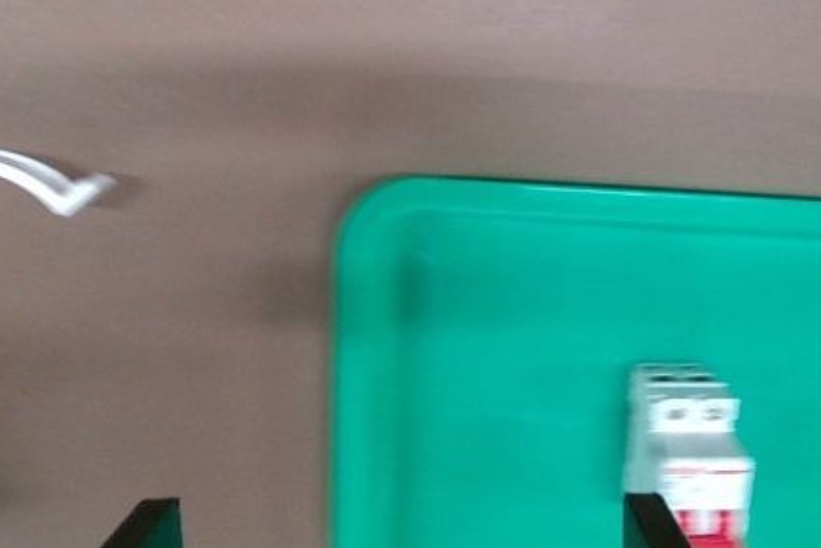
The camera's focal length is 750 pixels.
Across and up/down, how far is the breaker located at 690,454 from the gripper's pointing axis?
right by 0.114 metres, down by 0.051 metres
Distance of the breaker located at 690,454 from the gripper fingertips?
0.194 metres
